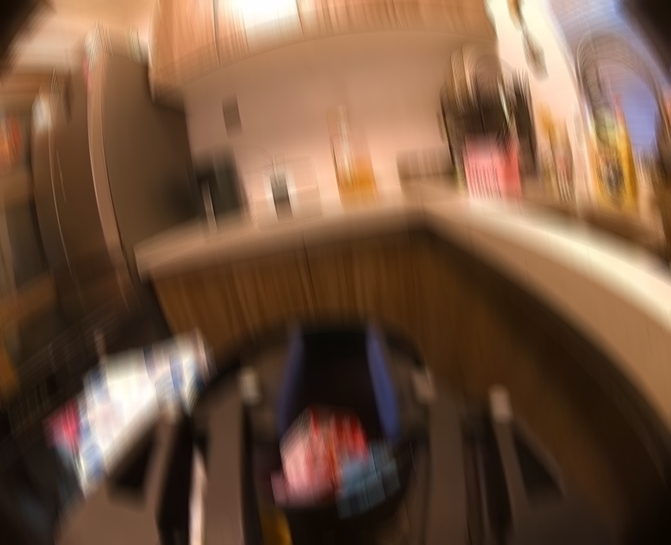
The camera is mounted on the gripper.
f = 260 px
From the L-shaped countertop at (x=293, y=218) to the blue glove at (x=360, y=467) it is 594 mm.
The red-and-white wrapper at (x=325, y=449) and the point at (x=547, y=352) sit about 323 mm from each other.
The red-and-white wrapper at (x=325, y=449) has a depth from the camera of 317 mm.
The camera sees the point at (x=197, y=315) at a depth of 829 mm.
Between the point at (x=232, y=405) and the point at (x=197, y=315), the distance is 893 mm.
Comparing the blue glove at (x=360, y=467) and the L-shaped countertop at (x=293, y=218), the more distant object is the L-shaped countertop.
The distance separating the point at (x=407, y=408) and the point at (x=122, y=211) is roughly 1027 mm.
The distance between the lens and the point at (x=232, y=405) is 69 mm.
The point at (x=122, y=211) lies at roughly 679 mm from the camera.
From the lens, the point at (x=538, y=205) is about 476 mm away.
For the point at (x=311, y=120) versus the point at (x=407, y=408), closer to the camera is the point at (x=407, y=408).
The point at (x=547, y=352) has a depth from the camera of 207 mm.
